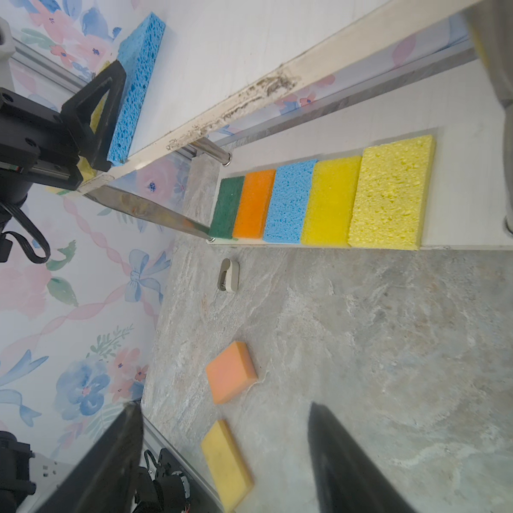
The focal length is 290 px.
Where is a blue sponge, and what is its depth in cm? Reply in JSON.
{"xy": [293, 177], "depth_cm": 45.7}
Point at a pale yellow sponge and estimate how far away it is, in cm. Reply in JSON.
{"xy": [396, 166], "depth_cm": 33.9}
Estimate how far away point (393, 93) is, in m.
0.378
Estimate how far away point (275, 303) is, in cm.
53.4
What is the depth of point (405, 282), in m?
0.381
